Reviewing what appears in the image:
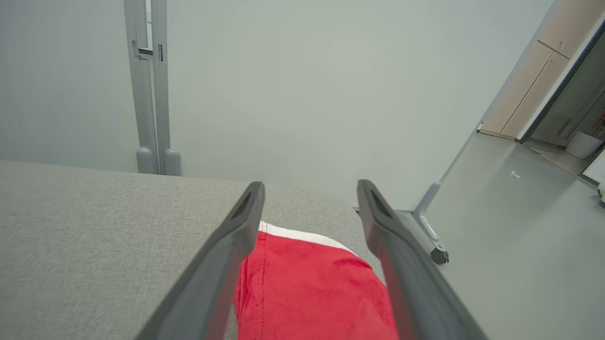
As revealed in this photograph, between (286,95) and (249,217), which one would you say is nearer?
(249,217)

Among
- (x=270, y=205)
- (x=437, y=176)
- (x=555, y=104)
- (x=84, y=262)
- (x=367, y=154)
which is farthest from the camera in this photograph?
(x=555, y=104)

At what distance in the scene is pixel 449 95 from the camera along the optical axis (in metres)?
0.71

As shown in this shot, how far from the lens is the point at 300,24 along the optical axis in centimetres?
54.0

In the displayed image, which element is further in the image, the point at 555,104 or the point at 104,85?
the point at 555,104

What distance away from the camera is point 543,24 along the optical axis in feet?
2.06

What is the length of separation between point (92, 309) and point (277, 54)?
560mm

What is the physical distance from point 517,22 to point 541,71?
2.90m

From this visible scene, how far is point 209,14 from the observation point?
19.51 inches

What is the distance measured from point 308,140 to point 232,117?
23.1 centimetres

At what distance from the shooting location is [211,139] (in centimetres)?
65.1

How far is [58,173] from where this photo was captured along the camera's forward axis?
0.32 m

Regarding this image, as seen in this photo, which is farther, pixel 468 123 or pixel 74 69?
pixel 468 123

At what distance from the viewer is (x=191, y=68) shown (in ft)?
1.79

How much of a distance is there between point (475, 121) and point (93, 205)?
1008 millimetres

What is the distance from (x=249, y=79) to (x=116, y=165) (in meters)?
0.44

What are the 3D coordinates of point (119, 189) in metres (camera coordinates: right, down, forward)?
(-0.257, 0.027, 0.322)

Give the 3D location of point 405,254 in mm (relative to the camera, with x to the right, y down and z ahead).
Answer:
(31, 26, 71)

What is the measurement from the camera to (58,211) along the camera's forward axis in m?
0.26

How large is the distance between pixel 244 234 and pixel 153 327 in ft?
0.12

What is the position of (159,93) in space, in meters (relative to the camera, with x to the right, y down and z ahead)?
(-0.348, -0.185, 0.561)

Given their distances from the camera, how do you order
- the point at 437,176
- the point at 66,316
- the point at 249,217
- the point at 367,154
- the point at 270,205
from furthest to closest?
the point at 437,176, the point at 367,154, the point at 270,205, the point at 66,316, the point at 249,217

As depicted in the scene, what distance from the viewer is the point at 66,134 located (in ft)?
1.84
